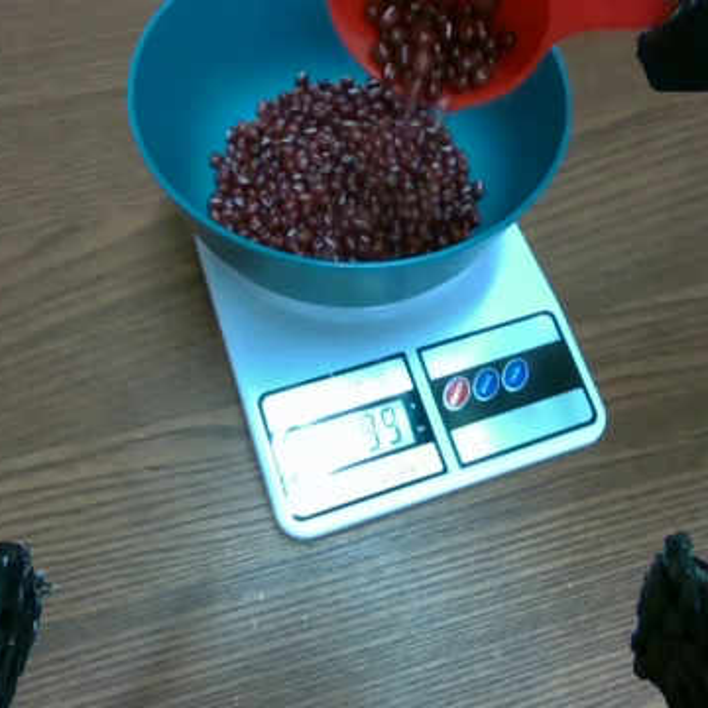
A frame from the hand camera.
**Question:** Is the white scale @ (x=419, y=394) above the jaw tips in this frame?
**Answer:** yes

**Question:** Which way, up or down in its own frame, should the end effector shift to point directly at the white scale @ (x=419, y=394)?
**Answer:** down

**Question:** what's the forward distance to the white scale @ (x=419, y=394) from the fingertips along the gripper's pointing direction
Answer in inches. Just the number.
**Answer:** 6.8

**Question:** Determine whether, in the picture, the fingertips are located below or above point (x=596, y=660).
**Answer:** above

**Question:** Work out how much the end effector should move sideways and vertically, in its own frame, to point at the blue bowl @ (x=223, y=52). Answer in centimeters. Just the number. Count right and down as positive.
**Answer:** -5.7, -6.9

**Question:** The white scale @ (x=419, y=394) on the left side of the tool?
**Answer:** no

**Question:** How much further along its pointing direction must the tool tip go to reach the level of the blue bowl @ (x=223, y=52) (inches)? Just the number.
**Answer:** 9.6

